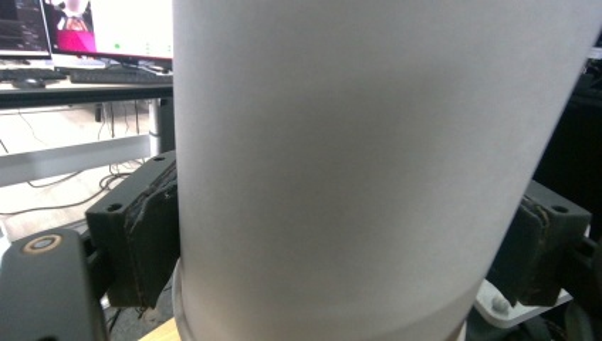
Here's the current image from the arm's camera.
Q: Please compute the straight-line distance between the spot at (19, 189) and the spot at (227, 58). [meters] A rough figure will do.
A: 2.3
